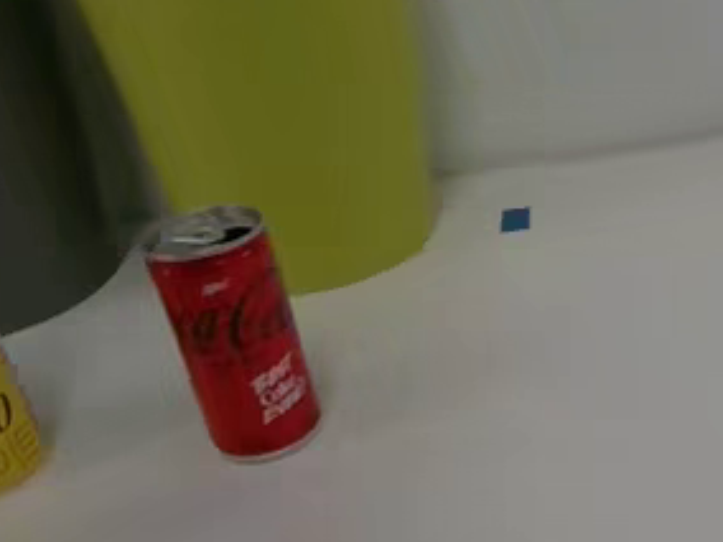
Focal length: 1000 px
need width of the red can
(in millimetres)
50 mm
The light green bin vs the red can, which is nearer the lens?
the red can
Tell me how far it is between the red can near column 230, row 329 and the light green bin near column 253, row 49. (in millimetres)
183 mm
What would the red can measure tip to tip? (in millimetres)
113 mm
